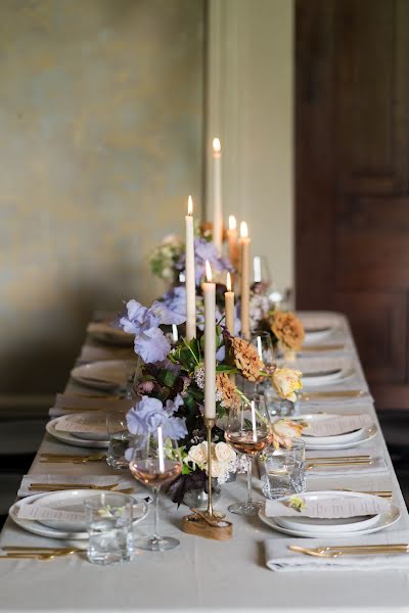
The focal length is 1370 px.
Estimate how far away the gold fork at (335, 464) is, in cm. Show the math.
Opposite edges: (306, 466), (372, 461)
Real size ≈ 14.3 cm
Size in the image = √((372 − 306)² + (466 − 461)²) = 66 px
Depth = focal length × real size ÷ size in the image = 1370 × 14.3 ÷ 66 = 296.8 cm
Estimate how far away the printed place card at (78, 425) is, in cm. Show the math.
Opposite edges: (56, 422), (106, 425)
Real size ≈ 11.9 cm
Size in the image = √((106 − 56)² + (425 − 422)²) = 50 px
Depth = focal length × real size ÷ size in the image = 1370 × 11.9 ÷ 50 = 326.1 cm
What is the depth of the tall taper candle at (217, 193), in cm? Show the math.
Opposite edges: (217, 137), (217, 248)
Real size ≈ 32.4 cm
Size in the image = 248 − 137 = 111 px
Depth = focal length × real size ÷ size in the image = 1370 × 32.4 ÷ 111 = 399.9 cm
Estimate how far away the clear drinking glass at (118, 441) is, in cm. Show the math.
Opposite edges: (118, 412), (119, 469)
Real size ≈ 11.8 cm
Size in the image = √((119 − 118)² + (469 − 412)²) = 57 px
Depth = focal length × real size ÷ size in the image = 1370 × 11.8 ÷ 57 = 283.6 cm
